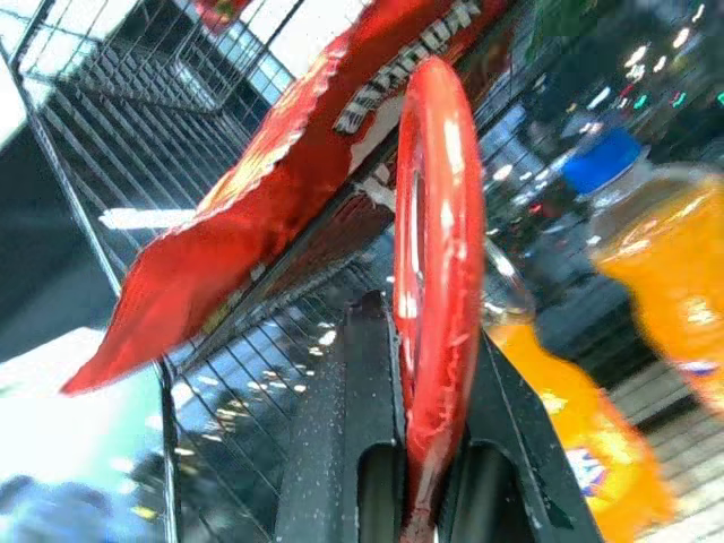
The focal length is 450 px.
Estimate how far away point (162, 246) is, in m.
0.09
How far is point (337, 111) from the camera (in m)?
0.09
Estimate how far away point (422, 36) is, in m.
0.09
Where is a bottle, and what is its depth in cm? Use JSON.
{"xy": [657, 220], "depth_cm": 18.0}
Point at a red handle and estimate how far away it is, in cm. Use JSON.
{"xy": [438, 221], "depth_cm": 5.4}
